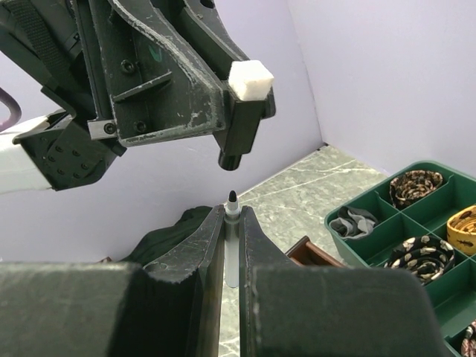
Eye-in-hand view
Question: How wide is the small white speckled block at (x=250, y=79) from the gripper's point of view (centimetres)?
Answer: 1.4 cm

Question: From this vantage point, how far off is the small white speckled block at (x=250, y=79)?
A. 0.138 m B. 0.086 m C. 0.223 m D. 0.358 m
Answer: B. 0.086 m

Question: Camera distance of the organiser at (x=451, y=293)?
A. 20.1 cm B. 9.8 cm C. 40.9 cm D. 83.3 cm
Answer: C. 40.9 cm

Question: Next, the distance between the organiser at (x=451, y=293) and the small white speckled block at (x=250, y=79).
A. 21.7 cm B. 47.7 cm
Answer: B. 47.7 cm

